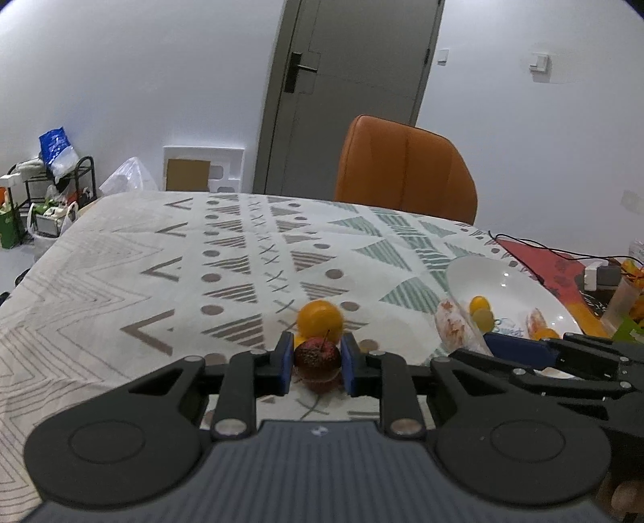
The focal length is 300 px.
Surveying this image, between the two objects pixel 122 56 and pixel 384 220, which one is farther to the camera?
pixel 122 56

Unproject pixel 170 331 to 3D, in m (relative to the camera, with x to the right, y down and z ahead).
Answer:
(-0.114, 0.048, 0.205)

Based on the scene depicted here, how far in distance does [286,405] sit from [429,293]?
21.0 cm

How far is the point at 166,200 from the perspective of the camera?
405mm

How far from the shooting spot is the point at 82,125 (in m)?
1.163

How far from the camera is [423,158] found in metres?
0.790

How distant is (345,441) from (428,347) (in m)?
0.225

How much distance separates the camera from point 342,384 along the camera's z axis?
208 mm

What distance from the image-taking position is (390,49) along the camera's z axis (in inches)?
52.43

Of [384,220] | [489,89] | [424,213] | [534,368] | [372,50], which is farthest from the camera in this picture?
[372,50]

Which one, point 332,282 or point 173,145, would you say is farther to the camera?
point 173,145

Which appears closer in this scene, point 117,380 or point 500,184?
point 117,380

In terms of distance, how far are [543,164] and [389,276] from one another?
0.954 m

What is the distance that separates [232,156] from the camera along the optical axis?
59.41 inches

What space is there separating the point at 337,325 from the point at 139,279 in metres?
0.188

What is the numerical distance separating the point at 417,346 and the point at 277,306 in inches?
5.12

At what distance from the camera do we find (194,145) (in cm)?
143.8

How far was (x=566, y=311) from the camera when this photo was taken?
29.1 cm

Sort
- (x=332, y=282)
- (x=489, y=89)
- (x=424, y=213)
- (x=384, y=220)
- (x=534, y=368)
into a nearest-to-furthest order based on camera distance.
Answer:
(x=534, y=368)
(x=332, y=282)
(x=384, y=220)
(x=424, y=213)
(x=489, y=89)

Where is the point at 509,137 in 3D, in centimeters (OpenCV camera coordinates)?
(77.5, -53.3, 95.3)

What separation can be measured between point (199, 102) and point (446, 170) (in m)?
1.280

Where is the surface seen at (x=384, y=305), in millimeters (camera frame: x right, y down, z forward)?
(65, 37, 293)

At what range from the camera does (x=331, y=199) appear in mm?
1784
